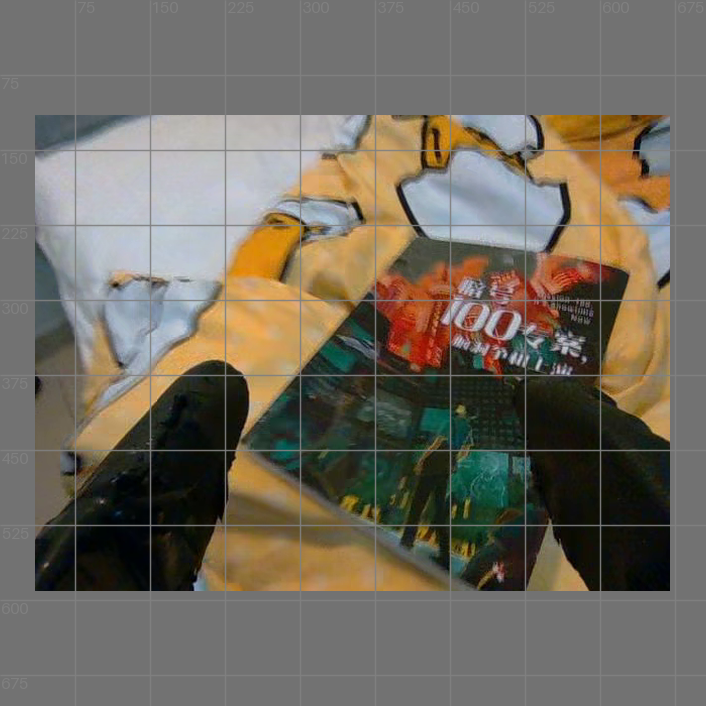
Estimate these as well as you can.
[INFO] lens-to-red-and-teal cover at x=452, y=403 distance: 211mm
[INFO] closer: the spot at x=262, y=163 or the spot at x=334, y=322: the spot at x=334, y=322
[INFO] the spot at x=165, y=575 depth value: 63mm
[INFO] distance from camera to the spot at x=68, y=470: 261mm
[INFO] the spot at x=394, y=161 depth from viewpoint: 352mm
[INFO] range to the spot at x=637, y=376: 203mm
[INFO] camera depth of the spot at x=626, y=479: 65mm
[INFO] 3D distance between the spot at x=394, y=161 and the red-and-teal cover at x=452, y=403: 239mm
